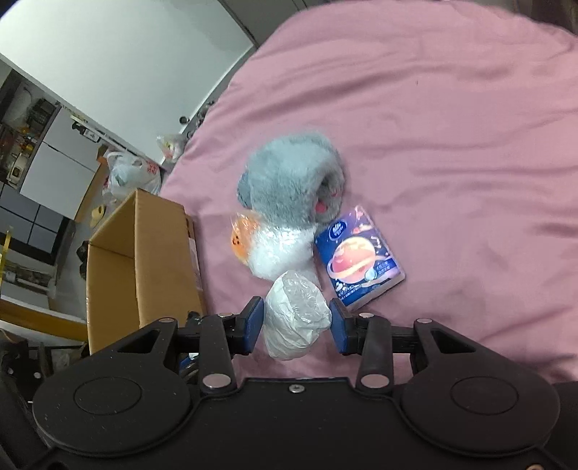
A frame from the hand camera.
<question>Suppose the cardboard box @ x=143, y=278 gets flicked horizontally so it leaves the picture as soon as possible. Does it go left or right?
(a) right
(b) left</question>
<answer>(b)</answer>
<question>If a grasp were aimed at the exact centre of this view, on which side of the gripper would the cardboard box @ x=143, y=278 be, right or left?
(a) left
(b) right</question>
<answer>(a)</answer>
